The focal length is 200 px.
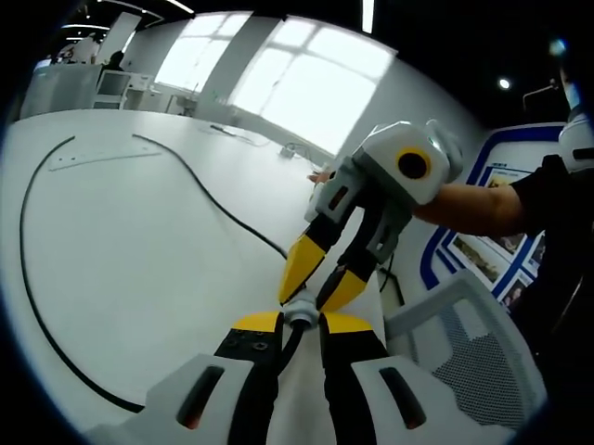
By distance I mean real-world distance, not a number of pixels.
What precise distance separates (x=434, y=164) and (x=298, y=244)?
0.114m

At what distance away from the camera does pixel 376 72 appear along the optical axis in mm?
1792

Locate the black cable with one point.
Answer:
(290, 342)

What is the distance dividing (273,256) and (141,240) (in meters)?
0.182

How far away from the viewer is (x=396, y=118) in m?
1.885

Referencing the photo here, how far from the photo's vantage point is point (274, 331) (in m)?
0.084

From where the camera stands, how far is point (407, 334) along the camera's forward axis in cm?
24.1

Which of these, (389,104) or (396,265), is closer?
(389,104)

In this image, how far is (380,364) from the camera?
5.3cm

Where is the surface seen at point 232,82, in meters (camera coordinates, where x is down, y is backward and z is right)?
(-2.025, -2.155, -0.969)

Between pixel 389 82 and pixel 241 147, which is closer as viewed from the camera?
pixel 241 147

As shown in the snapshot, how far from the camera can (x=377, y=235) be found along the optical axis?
0.490ft

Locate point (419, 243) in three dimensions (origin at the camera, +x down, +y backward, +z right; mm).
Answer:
(243, -2211, 1536)

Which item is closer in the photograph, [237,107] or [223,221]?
[223,221]

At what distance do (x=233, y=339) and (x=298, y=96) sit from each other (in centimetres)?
265.5

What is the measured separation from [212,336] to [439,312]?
1.012 feet

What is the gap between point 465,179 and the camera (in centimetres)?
173.6

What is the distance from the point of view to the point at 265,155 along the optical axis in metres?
0.941
